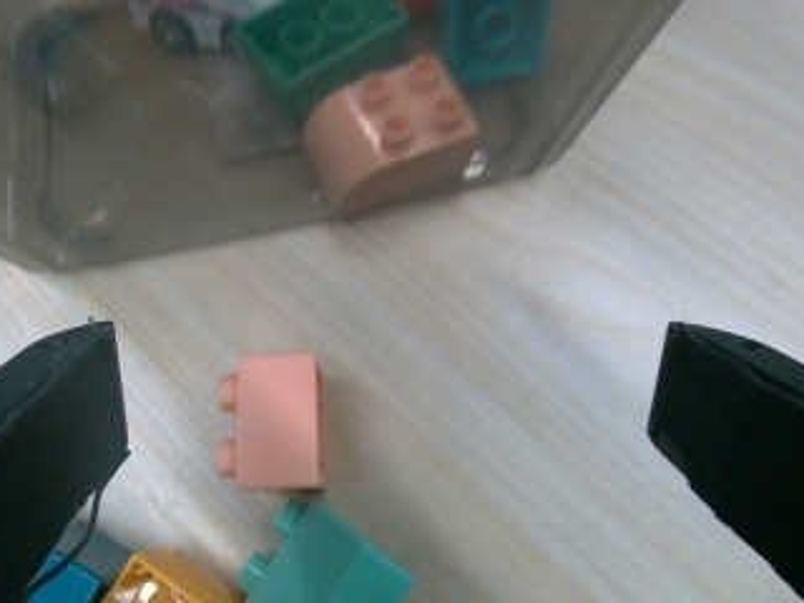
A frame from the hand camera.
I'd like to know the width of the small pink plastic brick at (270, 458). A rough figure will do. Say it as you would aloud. Two centimetres.
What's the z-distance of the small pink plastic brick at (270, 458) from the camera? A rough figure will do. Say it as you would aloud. Thirteen centimetres.
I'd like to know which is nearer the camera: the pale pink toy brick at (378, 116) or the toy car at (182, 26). The toy car.
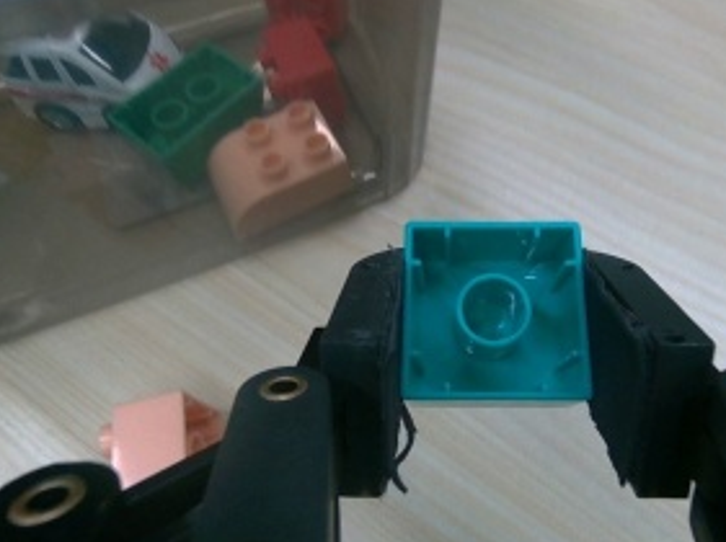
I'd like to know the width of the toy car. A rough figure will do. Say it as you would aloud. Four centimetres.
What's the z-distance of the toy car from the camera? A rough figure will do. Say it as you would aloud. Twenty centimetres.
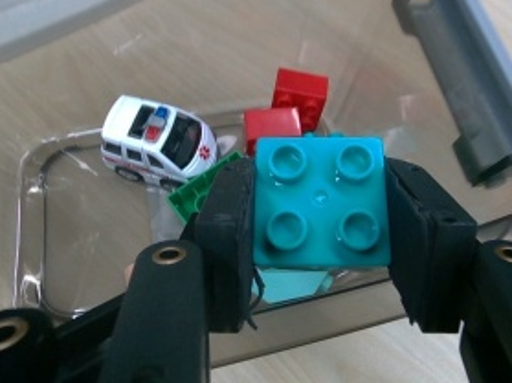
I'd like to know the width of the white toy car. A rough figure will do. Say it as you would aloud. Six centimetres.
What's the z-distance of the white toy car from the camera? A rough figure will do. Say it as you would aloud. Twenty-one centimetres.
